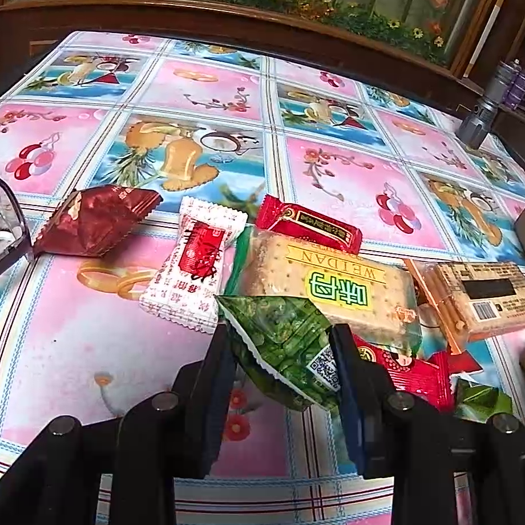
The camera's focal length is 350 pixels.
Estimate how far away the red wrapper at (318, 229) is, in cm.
21.8
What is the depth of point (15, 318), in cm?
13.2
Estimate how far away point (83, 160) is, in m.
0.223
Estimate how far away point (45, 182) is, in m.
0.198
